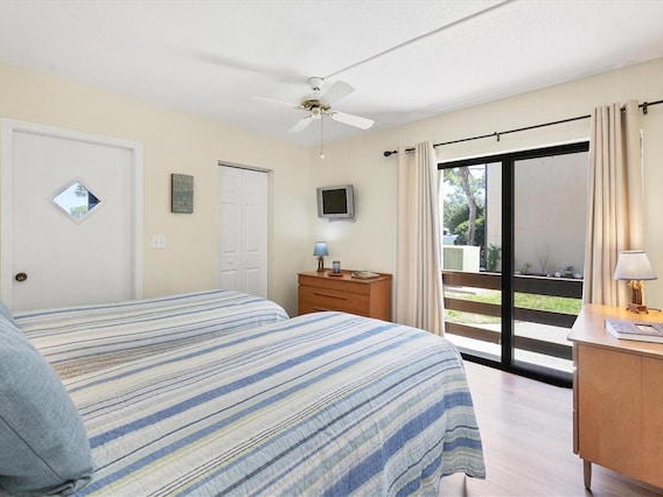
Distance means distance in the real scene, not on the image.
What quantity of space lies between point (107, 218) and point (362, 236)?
8.45 ft

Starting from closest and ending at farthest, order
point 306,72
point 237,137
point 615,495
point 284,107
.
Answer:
1. point 615,495
2. point 306,72
3. point 284,107
4. point 237,137

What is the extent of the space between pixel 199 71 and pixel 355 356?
2.37m

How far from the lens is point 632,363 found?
4.90ft

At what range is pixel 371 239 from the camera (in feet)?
13.4

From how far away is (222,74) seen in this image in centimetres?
264

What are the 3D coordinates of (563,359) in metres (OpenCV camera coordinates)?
(2.01, 0.97, 2.95)

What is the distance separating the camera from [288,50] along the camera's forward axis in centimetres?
228

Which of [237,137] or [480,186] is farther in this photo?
[237,137]

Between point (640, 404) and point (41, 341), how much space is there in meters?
2.78

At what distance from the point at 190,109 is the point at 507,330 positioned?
3641 mm

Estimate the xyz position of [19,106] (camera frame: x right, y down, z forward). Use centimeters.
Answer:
(-229, -104, 261)

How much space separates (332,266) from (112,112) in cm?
282

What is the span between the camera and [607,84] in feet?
8.15

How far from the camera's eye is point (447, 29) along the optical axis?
204 cm

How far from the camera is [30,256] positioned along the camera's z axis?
107 inches

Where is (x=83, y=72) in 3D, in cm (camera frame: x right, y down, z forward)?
(-187, -133, 266)

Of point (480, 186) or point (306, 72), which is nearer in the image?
point (306, 72)

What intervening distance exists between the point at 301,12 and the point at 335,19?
0.20 metres

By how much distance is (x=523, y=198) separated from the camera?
120 inches

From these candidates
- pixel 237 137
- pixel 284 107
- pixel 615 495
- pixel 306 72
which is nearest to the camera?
pixel 615 495

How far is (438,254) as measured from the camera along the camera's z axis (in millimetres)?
3387
